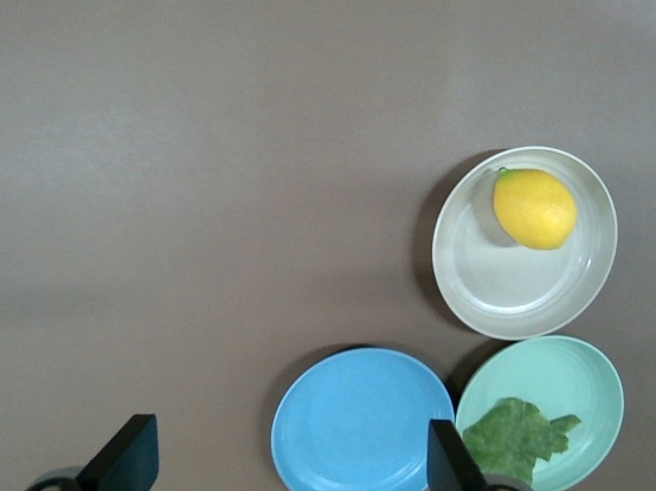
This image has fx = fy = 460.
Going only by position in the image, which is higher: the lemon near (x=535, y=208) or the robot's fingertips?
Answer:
the lemon near (x=535, y=208)
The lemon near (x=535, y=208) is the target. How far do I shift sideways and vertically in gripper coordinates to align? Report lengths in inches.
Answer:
8.0 inches to the right and 3.7 inches up
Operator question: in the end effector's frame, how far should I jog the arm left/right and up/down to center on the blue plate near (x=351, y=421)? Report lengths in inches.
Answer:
1.6 inches to the right and 5.3 inches down
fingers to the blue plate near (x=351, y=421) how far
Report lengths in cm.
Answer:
roughly 35.6 centimeters
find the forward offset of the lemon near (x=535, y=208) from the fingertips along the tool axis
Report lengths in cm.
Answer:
roughly 26.0 centimeters
